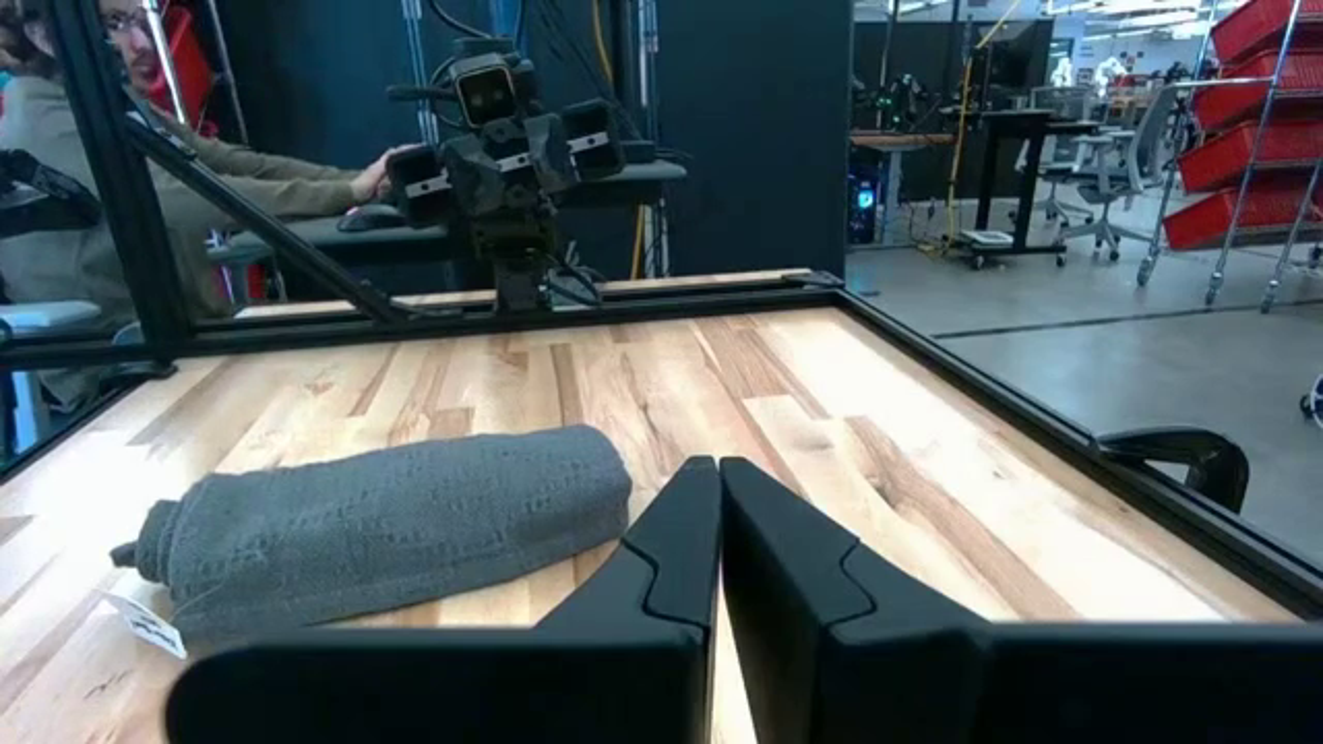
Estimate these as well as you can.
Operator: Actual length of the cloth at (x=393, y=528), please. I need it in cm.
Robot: around 24.2 centimetres
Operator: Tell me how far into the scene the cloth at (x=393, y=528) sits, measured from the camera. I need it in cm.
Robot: It's 34.2 centimetres away.
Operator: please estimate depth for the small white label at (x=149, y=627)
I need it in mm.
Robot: It's roughly 319 millimetres from the lens.
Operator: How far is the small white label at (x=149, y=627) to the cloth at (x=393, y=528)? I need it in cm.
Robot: That's roughly 12.0 centimetres.
